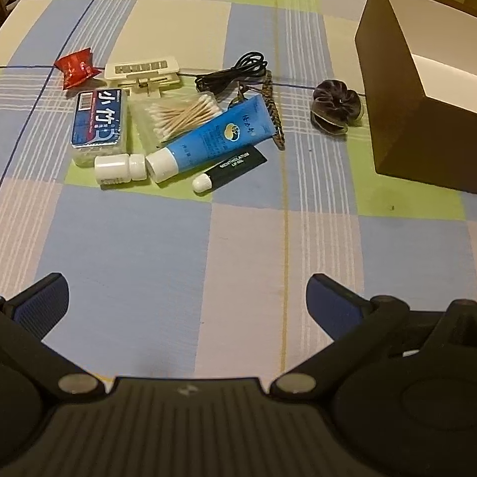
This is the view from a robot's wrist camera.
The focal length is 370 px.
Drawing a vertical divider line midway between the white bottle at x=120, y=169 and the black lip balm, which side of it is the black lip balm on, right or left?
right
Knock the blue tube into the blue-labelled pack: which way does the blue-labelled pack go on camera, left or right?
left
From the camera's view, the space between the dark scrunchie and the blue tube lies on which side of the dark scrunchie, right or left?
left
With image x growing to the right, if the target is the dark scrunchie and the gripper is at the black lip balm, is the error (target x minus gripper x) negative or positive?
positive
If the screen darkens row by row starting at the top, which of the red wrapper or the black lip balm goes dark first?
the red wrapper
